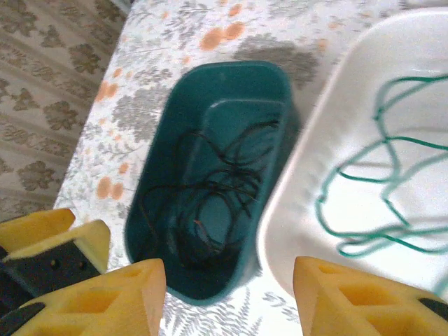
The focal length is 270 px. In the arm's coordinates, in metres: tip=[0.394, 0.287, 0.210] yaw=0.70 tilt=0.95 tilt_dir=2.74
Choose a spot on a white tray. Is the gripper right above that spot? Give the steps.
White tray: pixel (408, 45)
Spot straight below the gripper: (341, 271)
Offset right in the picture: about 0.091 m
Offset up in the picture: about 0.175 m
Picture right, in the arm's axes = (cos(yaw), sin(yaw)) = (cos(0.70), sin(0.70)) = (0.765, 0.644)
Picture up, in the arm's axes = (-sin(yaw), cos(yaw)) = (-0.644, 0.765)
Move = offset right * picture right + offset up * picture up = 0.091 * (0.765, 0.644) + 0.175 * (-0.644, 0.765) = (-0.043, 0.192) m
Target = tip + move = (0.394, 0.287) + (-0.043, 0.192) = (0.351, 0.479) m
Distance to move = sqrt((-0.043)^2 + 0.192^2) = 0.197 m
Lined up (within 0.02 m)? 0.197 >= 0.02, so no
